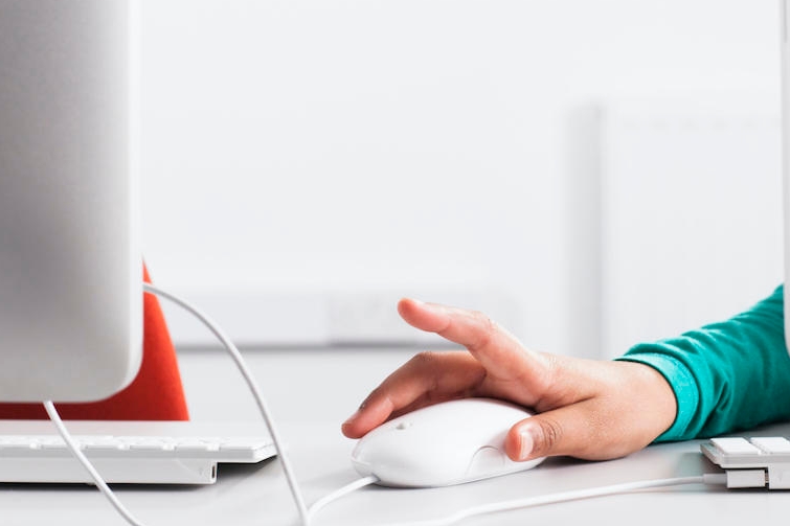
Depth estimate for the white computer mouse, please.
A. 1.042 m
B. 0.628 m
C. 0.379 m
B
